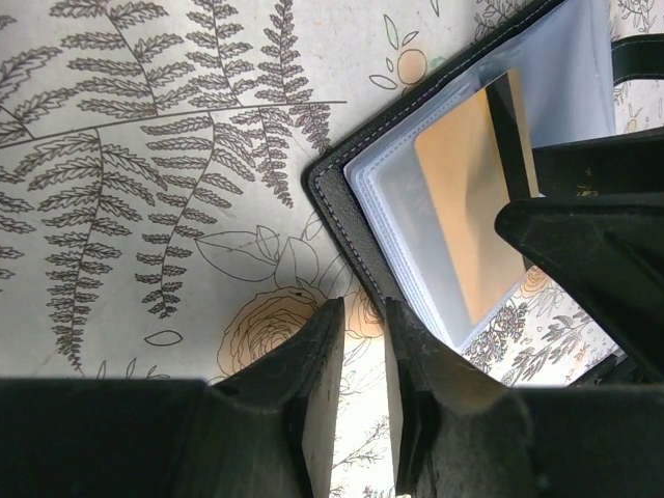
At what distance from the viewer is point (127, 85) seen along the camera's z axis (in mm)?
102

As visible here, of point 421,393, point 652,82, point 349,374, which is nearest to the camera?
point 421,393

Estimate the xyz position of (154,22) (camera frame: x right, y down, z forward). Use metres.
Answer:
(-0.039, -0.050, 0.101)

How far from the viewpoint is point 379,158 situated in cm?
13.3

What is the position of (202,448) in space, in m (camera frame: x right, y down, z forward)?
(-0.011, 0.016, 0.037)

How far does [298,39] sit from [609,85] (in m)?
0.161

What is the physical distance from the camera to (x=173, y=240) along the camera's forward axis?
11.6cm

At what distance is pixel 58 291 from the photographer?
106 mm

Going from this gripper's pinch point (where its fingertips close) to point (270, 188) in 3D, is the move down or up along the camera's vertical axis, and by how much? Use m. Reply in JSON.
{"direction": "up", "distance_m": 0.037}

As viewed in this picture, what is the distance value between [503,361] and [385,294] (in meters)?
0.112

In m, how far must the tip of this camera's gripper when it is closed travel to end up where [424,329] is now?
0.041

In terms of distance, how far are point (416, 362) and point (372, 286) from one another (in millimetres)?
64

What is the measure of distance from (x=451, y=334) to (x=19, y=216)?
0.464ft

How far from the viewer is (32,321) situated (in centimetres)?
10.4

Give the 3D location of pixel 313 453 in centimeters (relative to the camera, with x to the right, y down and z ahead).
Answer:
(-0.3, 3.6, 7.9)

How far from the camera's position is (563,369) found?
10.82 inches

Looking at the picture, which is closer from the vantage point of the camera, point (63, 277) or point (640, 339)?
point (63, 277)

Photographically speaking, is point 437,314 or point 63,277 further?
point 437,314

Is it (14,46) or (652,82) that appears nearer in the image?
(14,46)

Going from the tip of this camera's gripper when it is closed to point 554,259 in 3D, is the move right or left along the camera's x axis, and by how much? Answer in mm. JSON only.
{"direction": "right", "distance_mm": 62}

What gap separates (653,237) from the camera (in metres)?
0.120

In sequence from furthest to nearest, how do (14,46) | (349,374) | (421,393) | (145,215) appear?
1. (349,374)
2. (145,215)
3. (14,46)
4. (421,393)

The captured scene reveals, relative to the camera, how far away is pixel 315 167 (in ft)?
0.426

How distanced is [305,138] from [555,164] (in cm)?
10.7

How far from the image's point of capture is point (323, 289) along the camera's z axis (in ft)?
0.483

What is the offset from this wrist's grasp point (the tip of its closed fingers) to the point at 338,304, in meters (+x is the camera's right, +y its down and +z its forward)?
(-0.009, -0.003, -0.011)

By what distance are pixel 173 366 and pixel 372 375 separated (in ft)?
0.253
